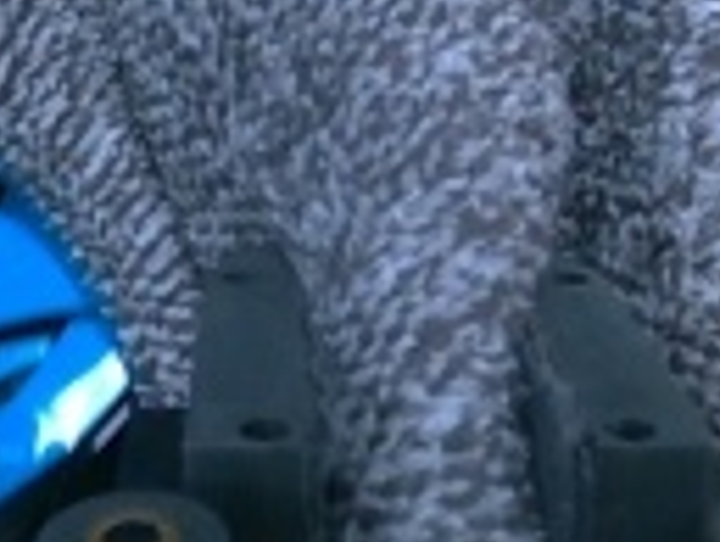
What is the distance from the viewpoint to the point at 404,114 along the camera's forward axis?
10.3 centimetres

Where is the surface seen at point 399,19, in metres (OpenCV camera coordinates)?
(0.003, -0.022, 0.106)

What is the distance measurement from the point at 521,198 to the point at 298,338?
0.02 meters

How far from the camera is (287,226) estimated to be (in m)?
0.11

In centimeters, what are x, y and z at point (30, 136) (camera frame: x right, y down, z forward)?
(-3.2, -1.3, 11.5)

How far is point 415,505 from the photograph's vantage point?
8.8cm

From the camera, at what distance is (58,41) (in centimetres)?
11.9

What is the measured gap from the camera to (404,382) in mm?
92

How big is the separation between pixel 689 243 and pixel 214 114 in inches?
1.79

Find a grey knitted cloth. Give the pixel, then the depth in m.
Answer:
(421, 108), 0.102 m

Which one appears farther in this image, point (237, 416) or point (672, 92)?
point (672, 92)

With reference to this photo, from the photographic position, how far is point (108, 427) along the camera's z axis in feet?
0.32

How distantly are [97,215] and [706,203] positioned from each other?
56 mm

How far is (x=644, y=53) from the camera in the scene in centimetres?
11.5

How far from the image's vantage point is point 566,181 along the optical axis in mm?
111

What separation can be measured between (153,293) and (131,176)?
13 mm
